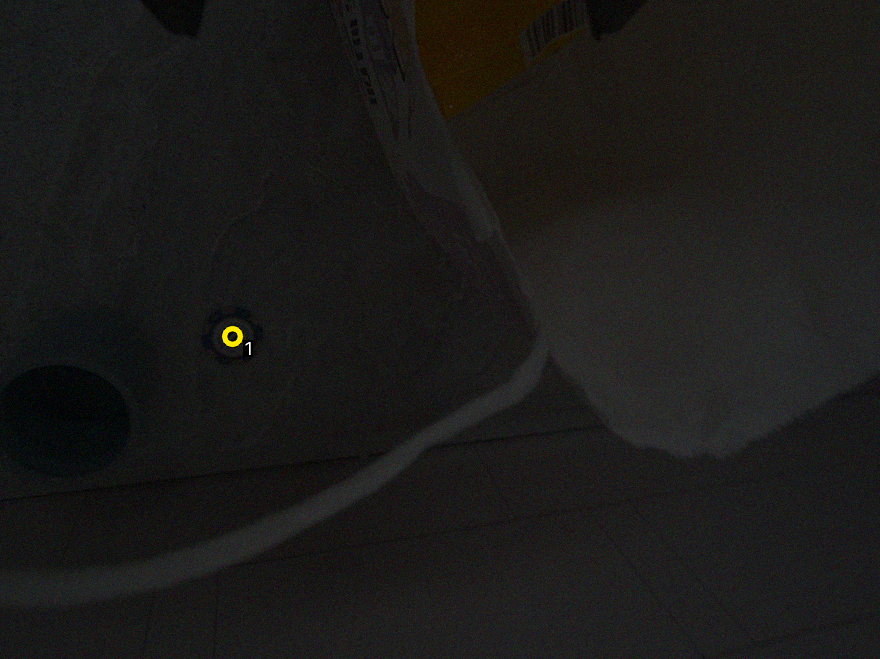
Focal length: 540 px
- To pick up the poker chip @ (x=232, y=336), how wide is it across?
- around 3.9 centimetres
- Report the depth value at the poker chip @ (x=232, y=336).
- around 37.4 centimetres
